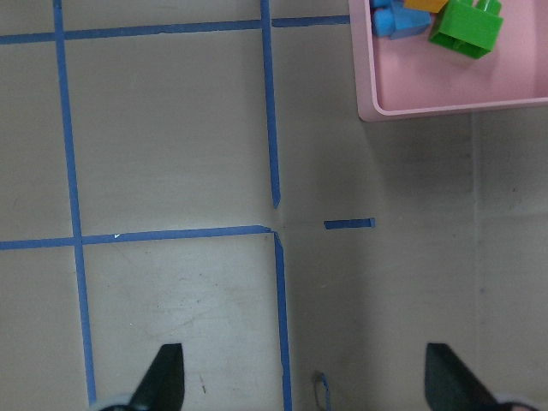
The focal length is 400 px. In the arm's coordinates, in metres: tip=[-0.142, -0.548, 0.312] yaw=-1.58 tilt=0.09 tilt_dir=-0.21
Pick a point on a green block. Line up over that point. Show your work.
Green block: at (467, 29)
Going straight down, the gripper lands at: (284, 249)
Offset right in the picture ~ 0.201 m
Offset up in the picture ~ 0.239 m
Picture right, in the arm's axes = (cos(yaw), sin(yaw)) = (cos(-1.58), sin(-1.58)) = (-0.009, -1.000)
Picture up, in the arm's axes = (-sin(yaw), cos(yaw)) = (1.000, -0.009)
Move = offset right * picture right + offset up * picture up = 0.201 * (-0.009, -1.000) + 0.239 * (1.000, -0.009) = (0.237, -0.203) m
New position = tip + move = (-0.142, -0.548) + (0.237, -0.203) = (0.095, -0.751) m
Distance to move = sqrt(0.237**2 + (-0.203)**2) = 0.312 m
Already lined up (within 0.02 m)? 0.312 >= 0.02, so no
